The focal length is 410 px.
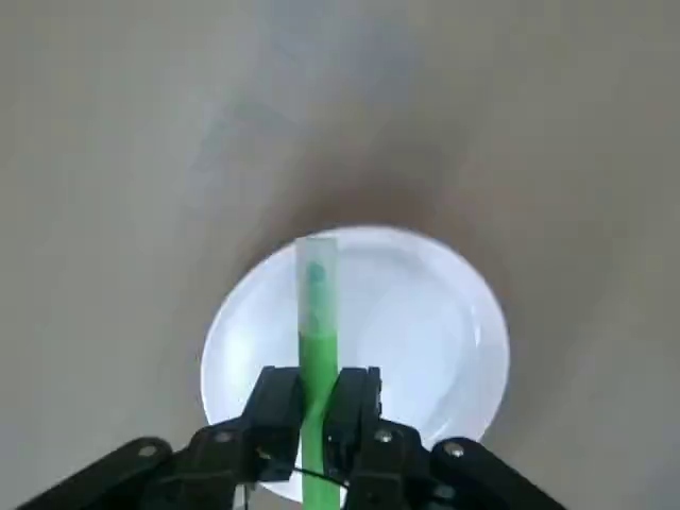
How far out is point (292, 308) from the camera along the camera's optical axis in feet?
0.779

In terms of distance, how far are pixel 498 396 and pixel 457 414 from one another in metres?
0.029

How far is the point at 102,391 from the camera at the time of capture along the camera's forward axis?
0.243 m

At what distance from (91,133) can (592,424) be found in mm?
364

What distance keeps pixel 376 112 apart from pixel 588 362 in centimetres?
21.6

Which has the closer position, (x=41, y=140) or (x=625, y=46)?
(x=41, y=140)

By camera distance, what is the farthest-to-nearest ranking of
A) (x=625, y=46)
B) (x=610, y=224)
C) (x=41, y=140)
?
1. (x=610, y=224)
2. (x=625, y=46)
3. (x=41, y=140)

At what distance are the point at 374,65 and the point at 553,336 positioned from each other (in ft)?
0.662

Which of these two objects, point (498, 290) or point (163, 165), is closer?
point (163, 165)

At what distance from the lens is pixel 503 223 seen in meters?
0.246

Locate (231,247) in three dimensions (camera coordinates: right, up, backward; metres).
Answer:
(-0.063, 0.007, -0.232)

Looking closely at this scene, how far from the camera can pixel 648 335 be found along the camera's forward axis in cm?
27.5

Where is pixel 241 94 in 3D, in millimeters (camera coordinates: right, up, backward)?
(-53, 87, -214)

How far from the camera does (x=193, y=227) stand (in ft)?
0.745

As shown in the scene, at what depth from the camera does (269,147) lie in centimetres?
22.2

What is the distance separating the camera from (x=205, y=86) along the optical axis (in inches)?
8.32

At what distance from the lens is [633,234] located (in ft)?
0.843

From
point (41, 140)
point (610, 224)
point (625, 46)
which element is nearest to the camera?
point (41, 140)

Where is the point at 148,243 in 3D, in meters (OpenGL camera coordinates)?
(-0.108, 0.009, -0.226)

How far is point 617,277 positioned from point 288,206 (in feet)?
0.703

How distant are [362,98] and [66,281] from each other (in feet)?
0.629

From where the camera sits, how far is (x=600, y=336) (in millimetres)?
271

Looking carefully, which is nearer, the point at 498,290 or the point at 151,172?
the point at 151,172
